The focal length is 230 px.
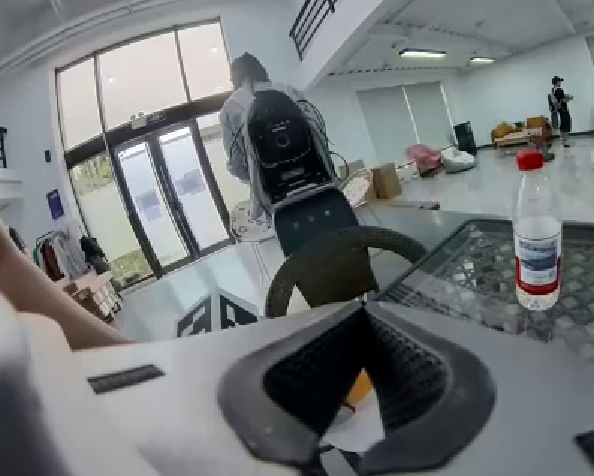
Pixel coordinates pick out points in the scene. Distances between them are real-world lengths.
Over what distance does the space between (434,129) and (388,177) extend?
268.7cm

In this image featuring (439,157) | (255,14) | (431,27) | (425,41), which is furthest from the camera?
(439,157)

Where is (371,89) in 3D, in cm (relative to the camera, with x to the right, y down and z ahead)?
(155.2, -337.8, 422.1)

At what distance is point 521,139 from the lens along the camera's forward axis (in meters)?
3.04

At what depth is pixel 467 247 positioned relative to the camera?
0.42m

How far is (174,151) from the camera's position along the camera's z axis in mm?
3805

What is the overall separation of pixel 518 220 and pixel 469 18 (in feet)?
14.06

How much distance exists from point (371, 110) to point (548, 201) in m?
5.29

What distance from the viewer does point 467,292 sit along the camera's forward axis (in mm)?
332

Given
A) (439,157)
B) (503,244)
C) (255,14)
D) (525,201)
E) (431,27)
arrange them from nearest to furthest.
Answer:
(525,201) < (503,244) < (431,27) < (255,14) < (439,157)

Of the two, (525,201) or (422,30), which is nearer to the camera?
(525,201)

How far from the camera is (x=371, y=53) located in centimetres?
294.4

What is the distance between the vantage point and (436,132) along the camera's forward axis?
16.306ft

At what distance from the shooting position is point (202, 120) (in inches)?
149.09

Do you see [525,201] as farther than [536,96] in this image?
No

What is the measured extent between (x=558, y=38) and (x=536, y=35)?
948 millimetres

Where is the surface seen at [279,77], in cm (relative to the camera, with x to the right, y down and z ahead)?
(-50.6, -295.1, 368.1)

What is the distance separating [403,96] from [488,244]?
5.85 m

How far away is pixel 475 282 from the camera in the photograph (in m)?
0.34

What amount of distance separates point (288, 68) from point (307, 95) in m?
0.65

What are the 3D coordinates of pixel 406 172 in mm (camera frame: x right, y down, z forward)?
(2502, -1476, 4671)

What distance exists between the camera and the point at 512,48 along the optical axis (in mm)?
2554

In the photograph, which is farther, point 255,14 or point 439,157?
point 439,157
